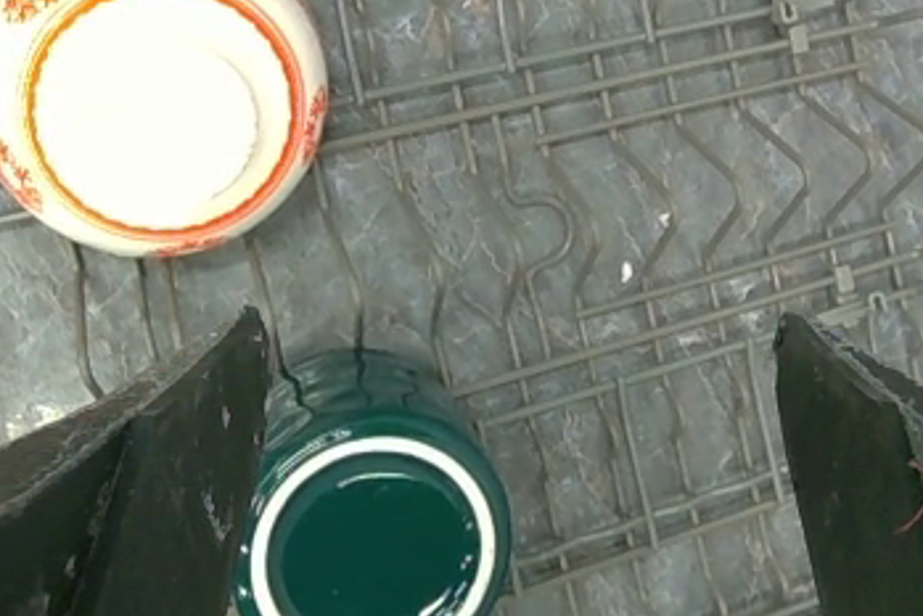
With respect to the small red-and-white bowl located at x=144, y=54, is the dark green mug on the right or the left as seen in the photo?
right
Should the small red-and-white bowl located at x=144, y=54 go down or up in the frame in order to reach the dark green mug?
down
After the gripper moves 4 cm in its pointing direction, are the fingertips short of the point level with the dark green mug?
No
